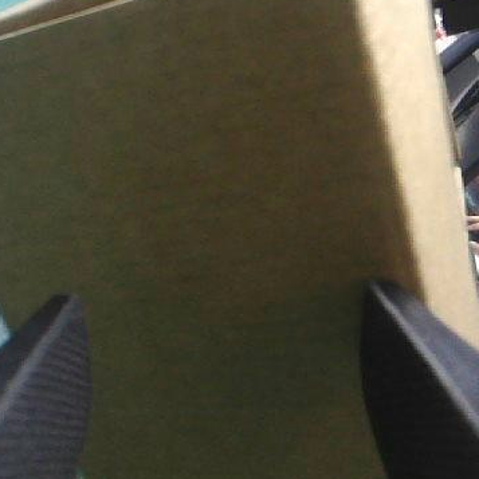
### The box @ (196, 138): how far above or below the gripper axis, as the wrist camera sees it?
Up: 0.035 m

### how far ahead along the gripper direction is the box @ (196, 138)
About 0.010 m

### How far across, left or right, is the box @ (196, 138) from the jaws?
Left: 0.005 m

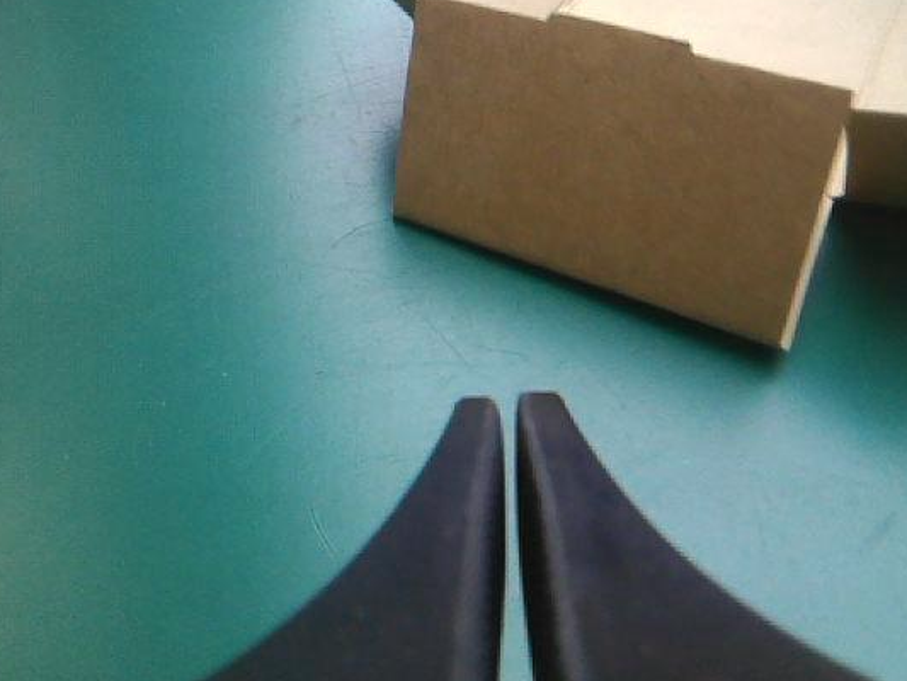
### The box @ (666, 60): how far above or below the gripper axis, as the wrist camera sees it?
Up: 0.022 m

### how far ahead along the gripper direction is the box
About 0.216 m

### How far across, left or right, is the box from the jaws?
Right: 0.063 m

